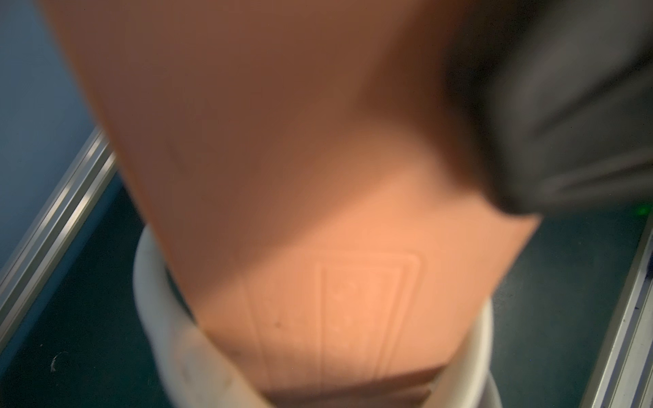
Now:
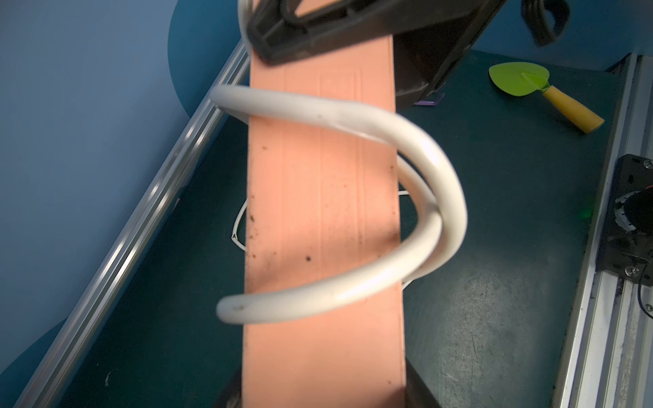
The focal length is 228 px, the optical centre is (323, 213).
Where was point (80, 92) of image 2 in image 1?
out of view
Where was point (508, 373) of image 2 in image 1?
[530, 385]
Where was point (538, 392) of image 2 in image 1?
[562, 407]
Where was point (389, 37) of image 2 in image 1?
moved
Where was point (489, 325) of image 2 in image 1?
[515, 330]
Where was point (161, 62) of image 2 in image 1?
out of view
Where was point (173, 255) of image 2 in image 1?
[137, 219]
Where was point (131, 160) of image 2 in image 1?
[69, 86]
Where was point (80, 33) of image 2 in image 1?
out of view
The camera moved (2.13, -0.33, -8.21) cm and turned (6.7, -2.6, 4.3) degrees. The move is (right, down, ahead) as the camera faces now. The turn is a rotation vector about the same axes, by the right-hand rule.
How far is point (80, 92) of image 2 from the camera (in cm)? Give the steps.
Match in image 1: out of view, so can't triangulate
Estimated depth ≈ 30.1 cm
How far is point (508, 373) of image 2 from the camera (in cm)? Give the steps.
Match in image 1: (530, 385)
Lens distortion: small, but non-square pixels can throw off triangulation
Estimated depth ≈ 33.7 cm
